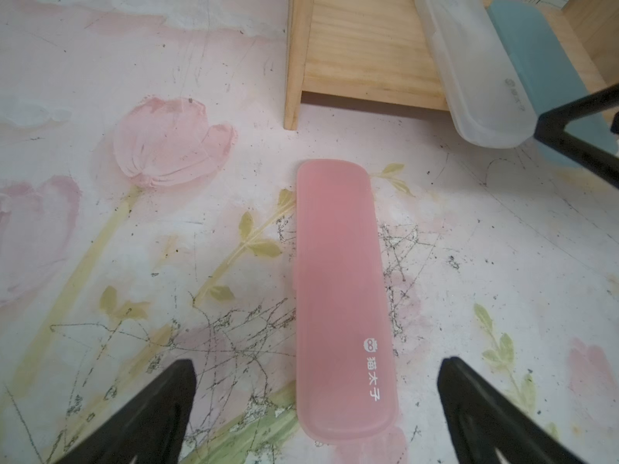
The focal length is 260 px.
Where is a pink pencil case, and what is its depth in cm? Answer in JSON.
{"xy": [342, 296], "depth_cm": 21.2}
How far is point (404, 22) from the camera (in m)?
0.294
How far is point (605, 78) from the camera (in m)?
0.319
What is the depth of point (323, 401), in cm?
18.0
